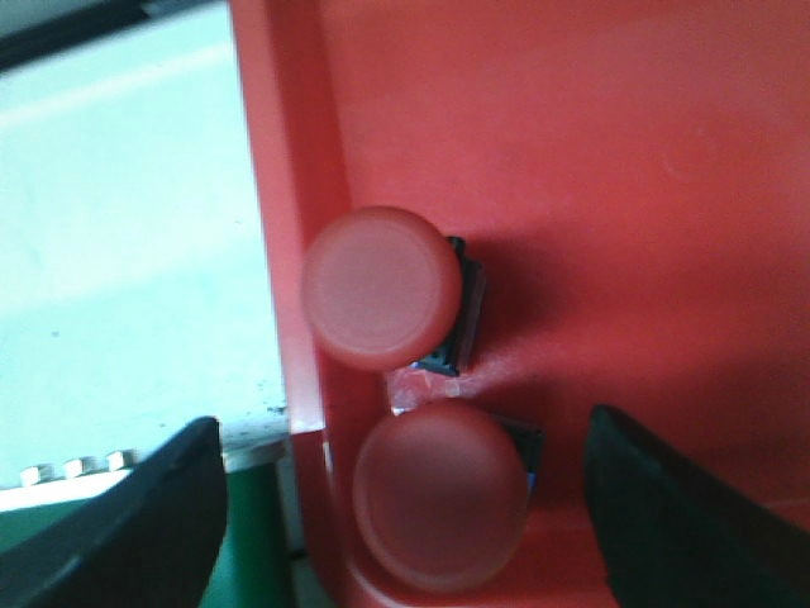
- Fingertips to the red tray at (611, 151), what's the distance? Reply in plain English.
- The Euclidean distance from the gripper fingertips to the red tray at (611, 151) is 14 cm.
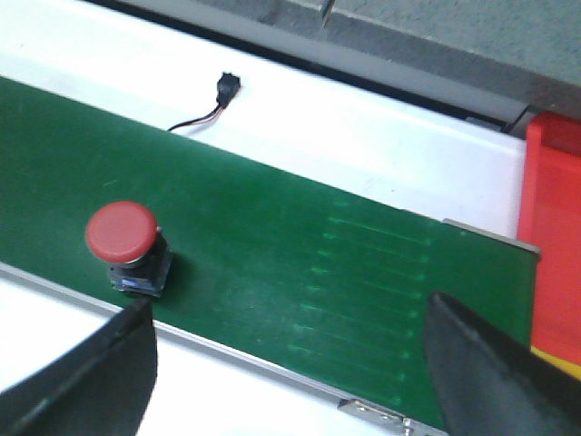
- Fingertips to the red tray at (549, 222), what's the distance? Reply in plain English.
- The Euclidean distance from the gripper fingertips to the red tray at (549, 222) is 41 cm.
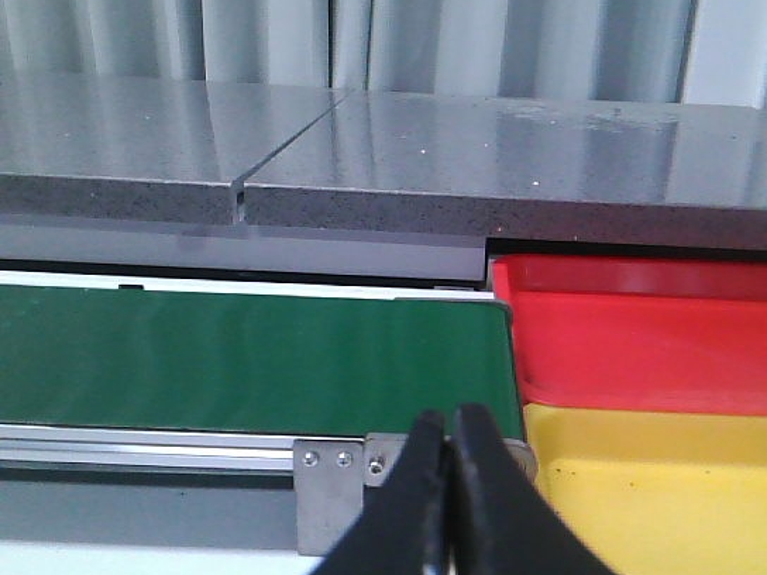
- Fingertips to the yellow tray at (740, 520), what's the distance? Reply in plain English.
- The Euclidean distance from the gripper fingertips to the yellow tray at (740, 520) is 32 cm.
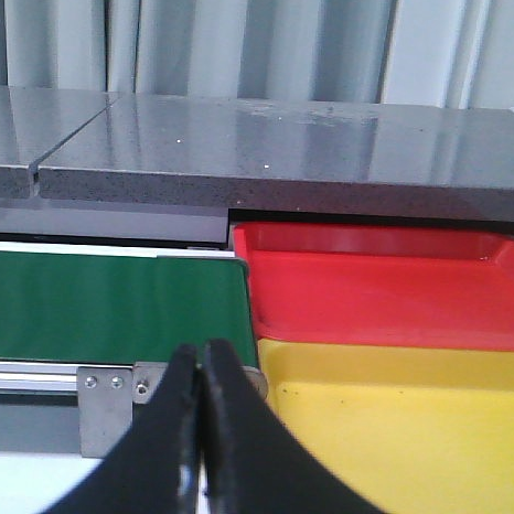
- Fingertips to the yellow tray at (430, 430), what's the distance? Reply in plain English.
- The Euclidean distance from the gripper fingertips to the yellow tray at (430, 430) is 32 cm.
